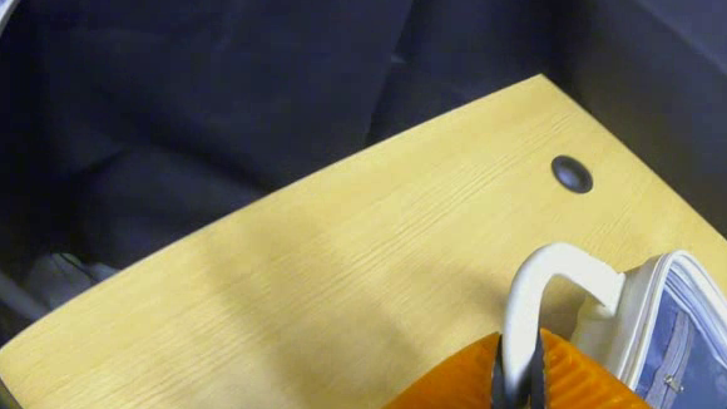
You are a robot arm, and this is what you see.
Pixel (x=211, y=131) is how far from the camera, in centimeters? Estimated at 71.8 cm.
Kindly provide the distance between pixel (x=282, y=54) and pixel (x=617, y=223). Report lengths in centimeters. I'd say 54.8 cm.
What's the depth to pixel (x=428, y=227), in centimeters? Looks like 30.0 cm.
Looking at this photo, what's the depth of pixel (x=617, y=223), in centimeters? 34.4 cm from the camera.
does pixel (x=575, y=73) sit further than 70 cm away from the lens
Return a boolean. False
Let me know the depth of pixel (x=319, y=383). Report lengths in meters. It's 0.215 m away.
